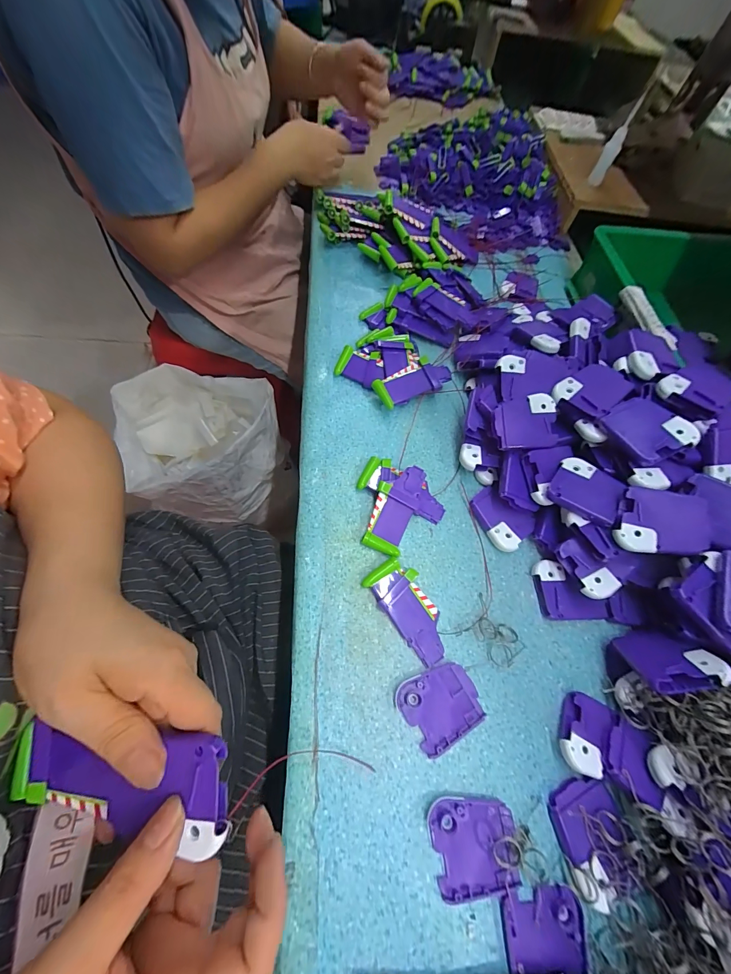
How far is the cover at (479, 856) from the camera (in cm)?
24.2
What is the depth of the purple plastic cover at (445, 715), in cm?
27.9
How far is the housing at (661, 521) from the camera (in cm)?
28.4
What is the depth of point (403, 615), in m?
0.299
